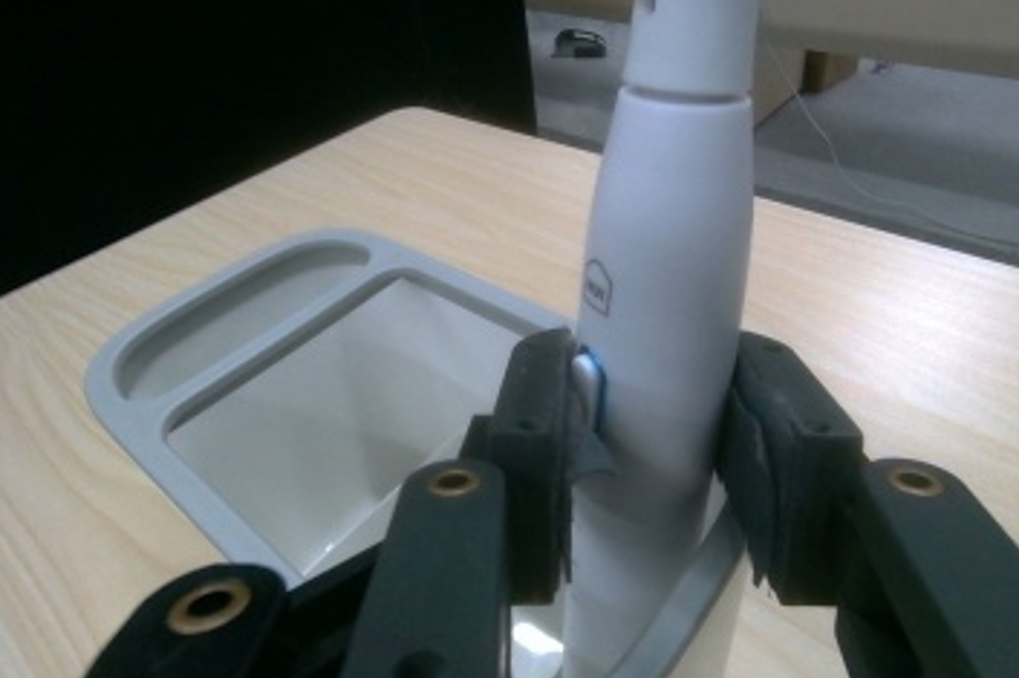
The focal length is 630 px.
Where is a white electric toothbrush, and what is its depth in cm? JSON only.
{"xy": [668, 249], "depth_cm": 7.8}
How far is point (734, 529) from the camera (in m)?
0.083
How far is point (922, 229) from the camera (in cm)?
136.9
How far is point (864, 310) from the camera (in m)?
0.302
